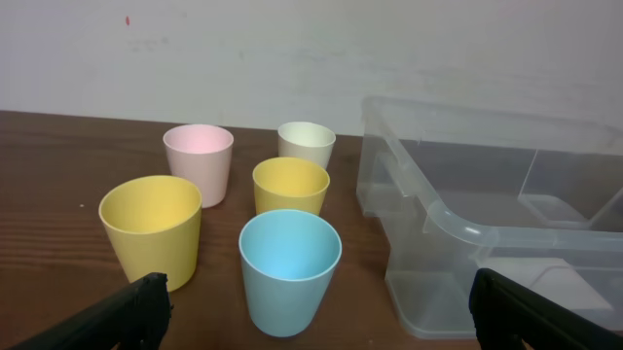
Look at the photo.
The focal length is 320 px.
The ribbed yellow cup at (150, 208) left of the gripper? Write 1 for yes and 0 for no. 1
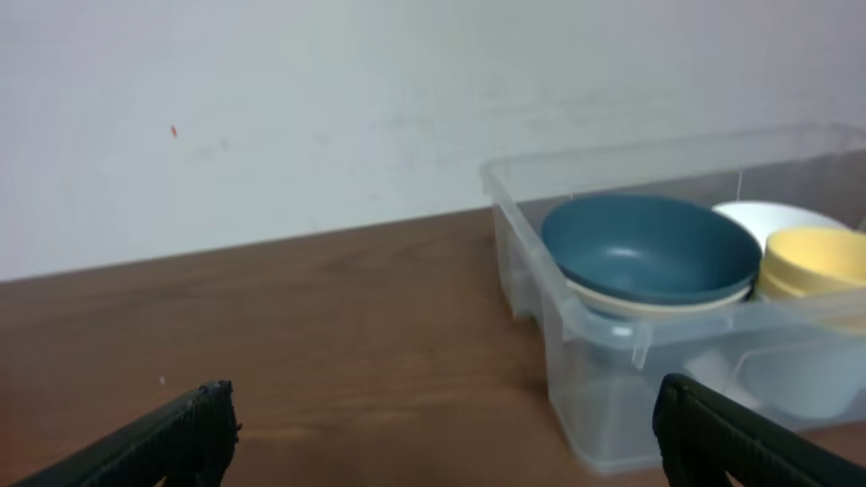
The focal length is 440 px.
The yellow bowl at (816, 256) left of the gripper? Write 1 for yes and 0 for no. 0
